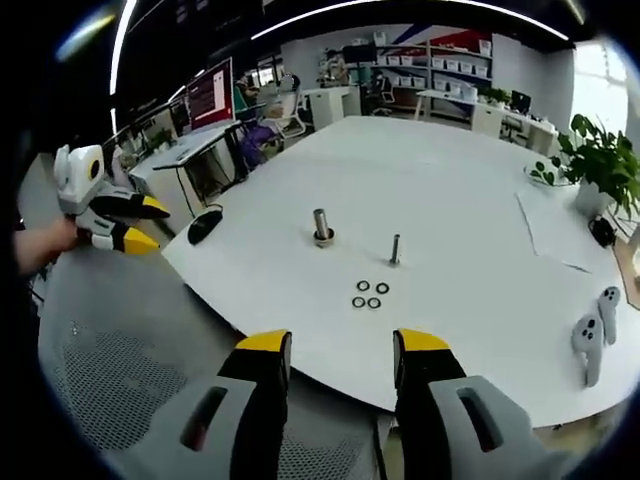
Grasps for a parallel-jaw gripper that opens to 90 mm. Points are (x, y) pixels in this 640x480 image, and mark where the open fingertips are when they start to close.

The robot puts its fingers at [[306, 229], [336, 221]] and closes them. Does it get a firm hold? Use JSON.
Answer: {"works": true}

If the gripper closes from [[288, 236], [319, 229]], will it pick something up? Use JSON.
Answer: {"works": false, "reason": "finger_hits_object"}

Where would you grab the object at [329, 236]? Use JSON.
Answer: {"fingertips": [[310, 228], [333, 224]]}

